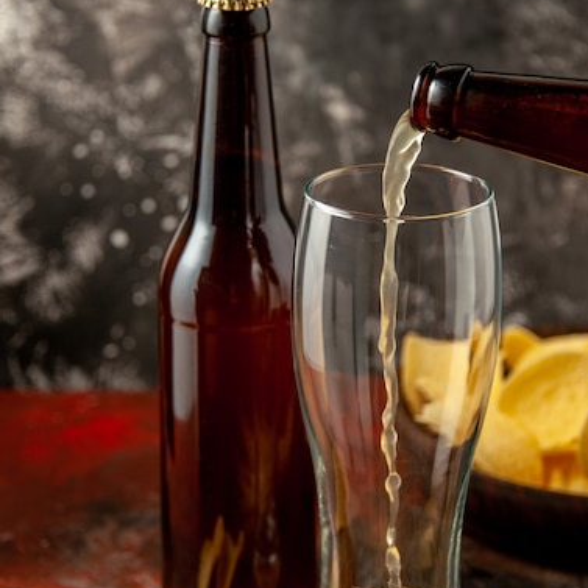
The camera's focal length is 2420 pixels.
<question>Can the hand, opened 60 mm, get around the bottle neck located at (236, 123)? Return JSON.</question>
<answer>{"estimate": true}</answer>
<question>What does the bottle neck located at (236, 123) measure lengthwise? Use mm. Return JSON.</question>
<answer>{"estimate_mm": 79}</answer>
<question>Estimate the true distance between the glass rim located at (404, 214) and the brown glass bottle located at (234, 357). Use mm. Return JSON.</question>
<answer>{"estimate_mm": 88}</answer>
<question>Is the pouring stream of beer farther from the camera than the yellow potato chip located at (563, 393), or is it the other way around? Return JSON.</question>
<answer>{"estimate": "yellow potato chip"}</answer>
